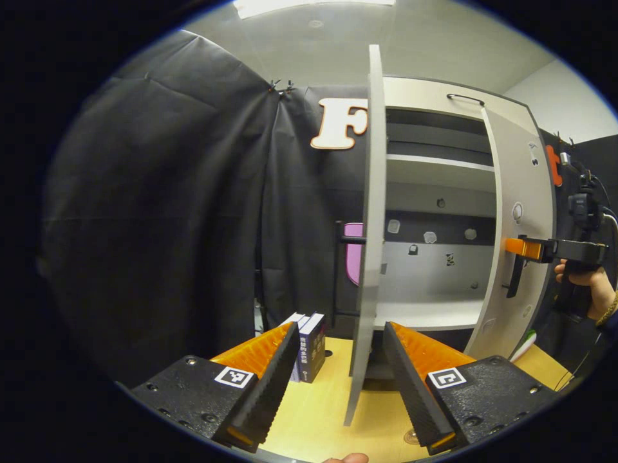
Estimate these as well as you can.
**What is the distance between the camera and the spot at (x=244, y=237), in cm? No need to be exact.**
~71 cm

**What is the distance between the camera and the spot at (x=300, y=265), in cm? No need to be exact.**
~83 cm

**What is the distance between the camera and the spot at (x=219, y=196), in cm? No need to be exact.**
~60 cm

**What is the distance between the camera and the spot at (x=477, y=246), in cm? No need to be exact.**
~54 cm

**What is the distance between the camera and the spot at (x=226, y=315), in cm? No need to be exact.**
~68 cm

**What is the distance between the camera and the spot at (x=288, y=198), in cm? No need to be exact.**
~79 cm

